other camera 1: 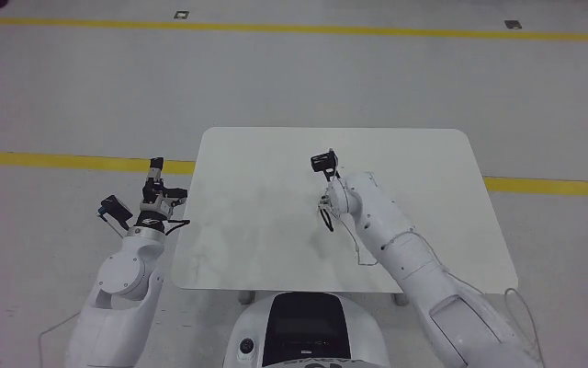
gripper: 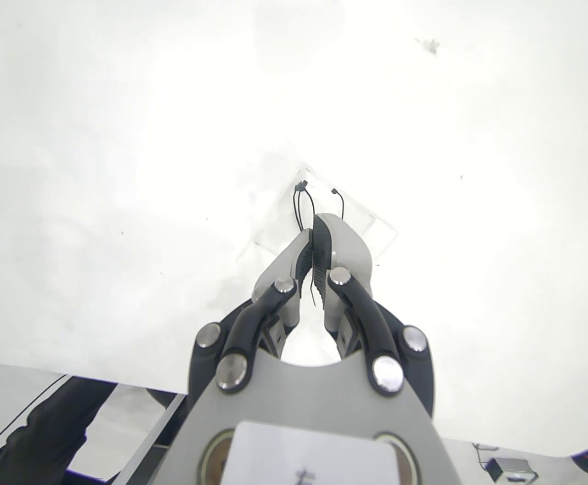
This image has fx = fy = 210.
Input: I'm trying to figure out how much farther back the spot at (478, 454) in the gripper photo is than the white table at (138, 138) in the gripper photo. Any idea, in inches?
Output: 45.0
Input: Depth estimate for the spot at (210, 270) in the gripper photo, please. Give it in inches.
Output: 8.0
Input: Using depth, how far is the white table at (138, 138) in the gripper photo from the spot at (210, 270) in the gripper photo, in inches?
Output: 5.0
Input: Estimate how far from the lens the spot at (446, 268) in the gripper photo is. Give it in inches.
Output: 8.4
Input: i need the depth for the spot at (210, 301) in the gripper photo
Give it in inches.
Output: 8.4
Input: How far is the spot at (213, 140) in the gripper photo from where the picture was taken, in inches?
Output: 6.6
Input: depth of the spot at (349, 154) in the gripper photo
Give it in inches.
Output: 6.9
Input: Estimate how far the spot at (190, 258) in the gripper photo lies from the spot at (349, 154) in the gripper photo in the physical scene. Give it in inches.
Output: 7.0
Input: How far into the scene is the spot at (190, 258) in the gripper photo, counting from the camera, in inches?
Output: 7.8
